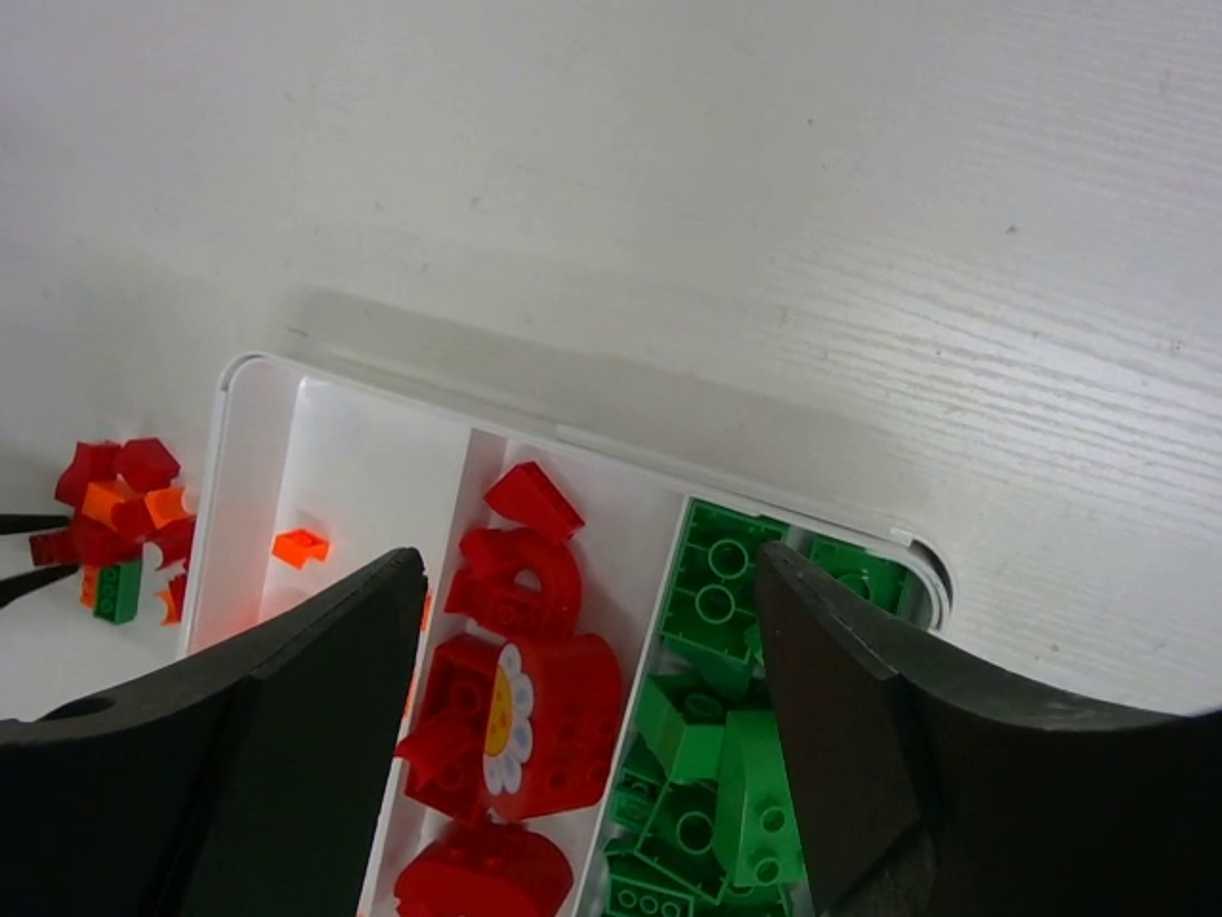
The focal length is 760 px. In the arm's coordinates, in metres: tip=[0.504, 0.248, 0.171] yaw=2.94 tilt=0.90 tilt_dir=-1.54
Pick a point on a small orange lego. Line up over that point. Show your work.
Small orange lego: pixel (298, 545)
Where the gripper would land: (686, 520)
Gap right in the image: about -0.167 m
Gap up in the image: about -0.014 m
Image right, in the arm's axes = (cos(yaw), sin(yaw)) = (cos(2.94), sin(2.94)) = (-0.980, 0.200)
Image up, in the arm's axes = (-sin(yaw), cos(yaw)) = (-0.200, -0.980)
Move = gap right * image right + gap up * image up = -0.167 * (-0.980, 0.200) + (-0.014) * (-0.200, -0.980) = (0.166, -0.020) m
Goal = tip + move = (0.504, 0.248) + (0.166, -0.020) = (0.670, 0.228) m
Length of the move = sqrt(0.166^2 + (-0.020)^2) = 0.167 m
Lined up already (within 0.02 m)? 0.167 >= 0.02, so no
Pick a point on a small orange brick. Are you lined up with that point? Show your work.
Small orange brick: pixel (104, 495)
Where the gripper would land: (686, 520)
Gap right in the image: about -0.278 m
Gap up in the image: about 0.006 m
Image right, in the arm's axes = (cos(yaw), sin(yaw)) = (cos(2.94), sin(2.94)) = (-0.980, 0.200)
Image up, in the arm's axes = (-sin(yaw), cos(yaw)) = (-0.200, -0.980)
Move = gap right * image right + gap up * image up = -0.278 * (-0.980, 0.200) + 0.006 * (-0.200, -0.980) = (0.271, -0.061) m
Goal = tip + move = (0.504, 0.248) + (0.271, -0.061) = (0.775, 0.187) m
Length of the move = sqrt(0.271^2 + (-0.061)^2) = 0.278 m
Lined up (within 0.02 m)? 0.278 >= 0.02, so no
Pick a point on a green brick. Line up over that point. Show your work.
Green brick: pixel (117, 600)
Where the gripper would land: (686, 520)
Gap right in the image: about -0.281 m
Gap up in the image: about -0.044 m
Image right, in the arm's axes = (cos(yaw), sin(yaw)) = (cos(2.94), sin(2.94)) = (-0.980, 0.200)
Image up, in the arm's axes = (-sin(yaw), cos(yaw)) = (-0.200, -0.980)
Move = gap right * image right + gap up * image up = -0.281 * (-0.980, 0.200) + (-0.044) * (-0.200, -0.980) = (0.284, -0.013) m
Goal = tip + move = (0.504, 0.248) + (0.284, -0.013) = (0.788, 0.235) m
Length of the move = sqrt(0.284^2 + (-0.013)^2) = 0.284 m
Lined up already (within 0.02 m)? 0.284 >= 0.02, so no
